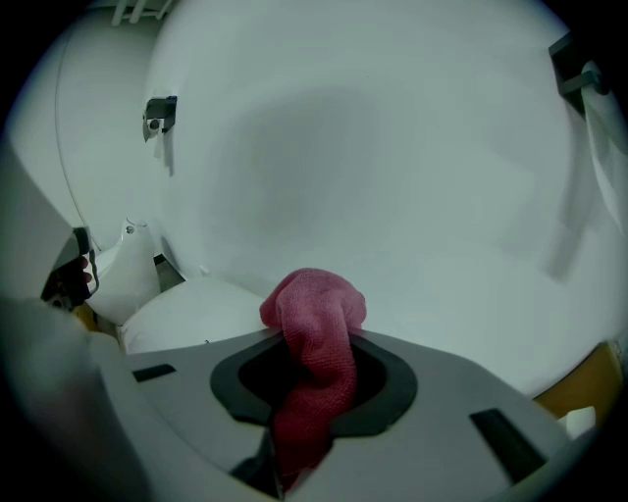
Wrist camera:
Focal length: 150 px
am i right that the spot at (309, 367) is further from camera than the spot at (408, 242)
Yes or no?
No.
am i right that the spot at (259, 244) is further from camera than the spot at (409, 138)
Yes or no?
Yes.
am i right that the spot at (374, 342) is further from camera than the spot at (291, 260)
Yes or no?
No.
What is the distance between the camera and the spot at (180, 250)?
Roughly 69.5 cm.
